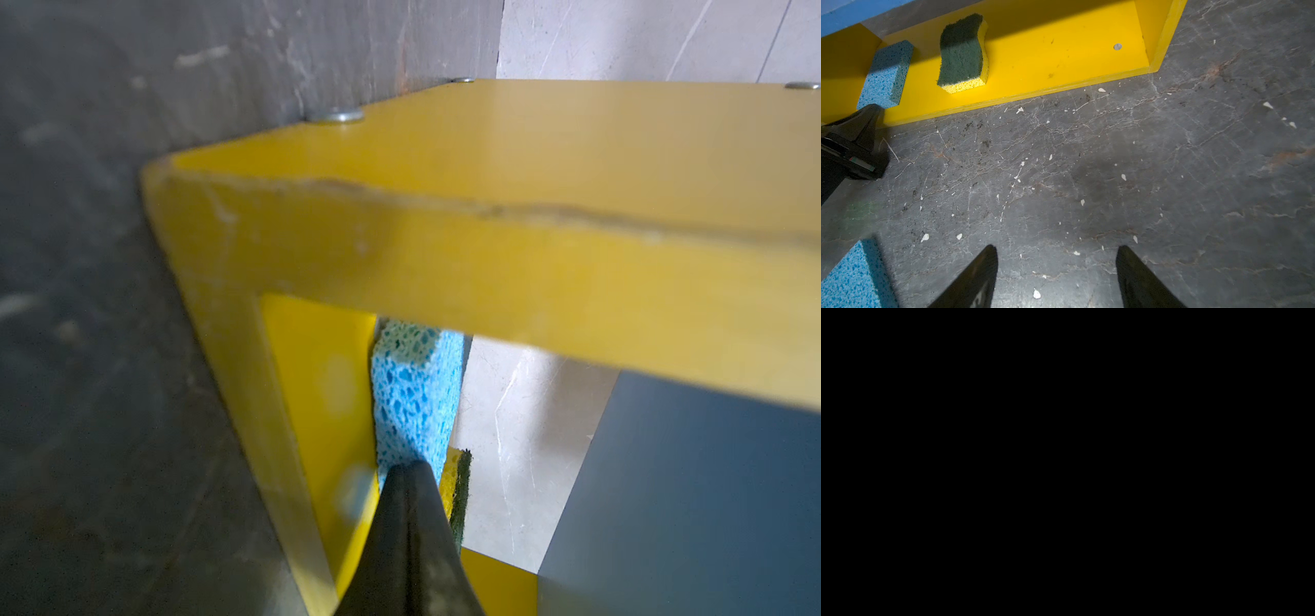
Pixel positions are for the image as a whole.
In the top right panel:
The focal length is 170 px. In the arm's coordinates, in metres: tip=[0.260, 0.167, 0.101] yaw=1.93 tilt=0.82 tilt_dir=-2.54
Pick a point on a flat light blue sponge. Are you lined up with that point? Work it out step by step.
Flat light blue sponge: at (886, 72)
Spot straight below the gripper: (1078, 234)
Gap right in the image ≈ -0.316 m
Gap up in the image ≈ 0.244 m
Image right, in the arm's axes = (cos(yaw), sin(yaw)) = (cos(1.93), sin(1.93)) = (-0.352, 0.936)
Image up, in the arm's axes = (-sin(yaw), cos(yaw)) = (-0.936, -0.352)
Move = gap right * image right + gap up * image up = -0.316 * (-0.352, 0.936) + 0.244 * (-0.936, -0.352) = (-0.117, -0.382) m
New position = tip + move = (0.260, 0.167) + (-0.117, -0.382) = (0.143, -0.215) m
Length of the move = sqrt((-0.117)^2 + (-0.382)^2) = 0.400 m
Lined up (within 0.02 m)? 0.400 >= 0.02, so no
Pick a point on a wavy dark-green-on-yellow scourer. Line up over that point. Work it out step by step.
Wavy dark-green-on-yellow scourer: at (962, 53)
Spot straight below the gripper: (1078, 234)
Gap right in the image ≈ -0.149 m
Gap up in the image ≈ 0.227 m
Image right, in the arm's axes = (cos(yaw), sin(yaw)) = (cos(1.93), sin(1.93)) = (-0.352, 0.936)
Image up, in the arm's axes = (-sin(yaw), cos(yaw)) = (-0.936, -0.352)
Move = gap right * image right + gap up * image up = -0.149 * (-0.352, 0.936) + 0.227 * (-0.936, -0.352) = (-0.160, -0.219) m
New position = tip + move = (0.260, 0.167) + (-0.160, -0.219) = (0.100, -0.052) m
Length of the move = sqrt((-0.160)^2 + (-0.219)^2) = 0.271 m
Lined up to begin with (within 0.02 m)? 0.271 >= 0.02, so no
